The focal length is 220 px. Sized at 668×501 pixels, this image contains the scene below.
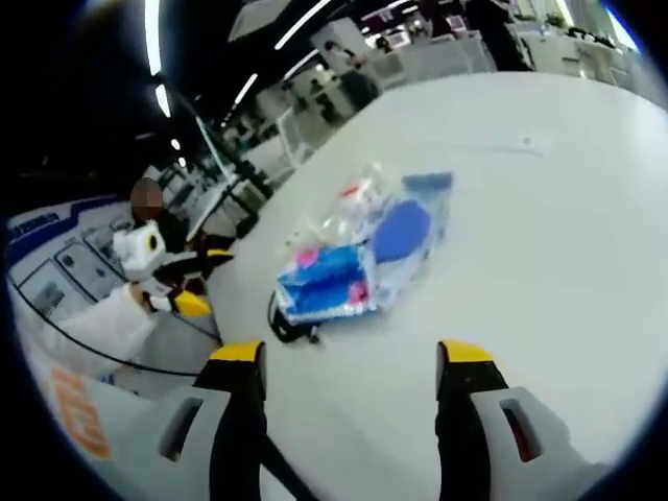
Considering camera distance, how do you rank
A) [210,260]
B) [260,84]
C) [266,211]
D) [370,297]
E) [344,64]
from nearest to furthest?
1. [370,297]
2. [210,260]
3. [266,211]
4. [344,64]
5. [260,84]

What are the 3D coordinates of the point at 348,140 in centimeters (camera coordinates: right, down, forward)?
(0.7, -34.6, 67.7)

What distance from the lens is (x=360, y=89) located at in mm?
2876

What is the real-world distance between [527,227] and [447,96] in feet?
1.867

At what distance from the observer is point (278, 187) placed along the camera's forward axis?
1538 millimetres

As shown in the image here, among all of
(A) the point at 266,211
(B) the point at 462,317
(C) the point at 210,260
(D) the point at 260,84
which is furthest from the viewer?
(D) the point at 260,84

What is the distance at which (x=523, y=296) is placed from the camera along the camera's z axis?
6.33 inches

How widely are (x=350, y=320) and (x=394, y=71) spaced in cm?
271.5

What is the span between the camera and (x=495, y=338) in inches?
6.19

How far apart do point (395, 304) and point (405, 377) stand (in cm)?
8.6

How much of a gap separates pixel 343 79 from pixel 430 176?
3.578 metres

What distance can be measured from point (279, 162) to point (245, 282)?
5.472 ft

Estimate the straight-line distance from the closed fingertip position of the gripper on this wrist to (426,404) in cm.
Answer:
11.3

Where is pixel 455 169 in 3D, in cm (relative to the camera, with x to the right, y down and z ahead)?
(18.2, -12.5, 32.0)

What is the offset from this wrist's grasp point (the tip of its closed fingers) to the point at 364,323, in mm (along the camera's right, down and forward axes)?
(11, 37, 120)

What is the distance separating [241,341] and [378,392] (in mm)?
273

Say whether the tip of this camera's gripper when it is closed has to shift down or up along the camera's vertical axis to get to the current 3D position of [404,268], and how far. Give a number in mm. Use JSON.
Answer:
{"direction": "up", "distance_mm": 27}

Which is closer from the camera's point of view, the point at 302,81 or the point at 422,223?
the point at 422,223

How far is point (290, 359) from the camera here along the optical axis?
0.873ft

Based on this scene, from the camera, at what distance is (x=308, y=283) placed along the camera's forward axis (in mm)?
274

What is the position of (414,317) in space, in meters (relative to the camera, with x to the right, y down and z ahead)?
(0.074, 0.078, 0.219)

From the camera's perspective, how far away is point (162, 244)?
0.840 feet

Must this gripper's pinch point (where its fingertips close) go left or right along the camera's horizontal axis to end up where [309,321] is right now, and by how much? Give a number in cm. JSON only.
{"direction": "left", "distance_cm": 5.8}

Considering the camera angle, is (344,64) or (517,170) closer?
(517,170)

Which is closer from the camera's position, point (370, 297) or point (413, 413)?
point (413, 413)

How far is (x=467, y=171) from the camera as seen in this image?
0.303 m

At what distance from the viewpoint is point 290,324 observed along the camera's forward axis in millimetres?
280
